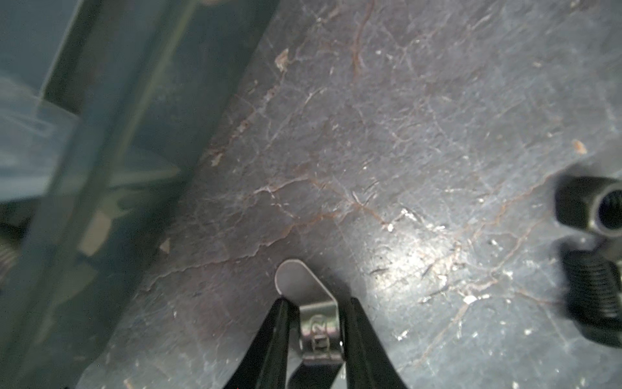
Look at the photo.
the point at (364,213) depth value - 9.3cm.
range to the point at (554,159) - 9.2cm.
lens-to-point at (441,93) distance - 8.9cm.
camera range to the point at (284,337) - 7.1cm.
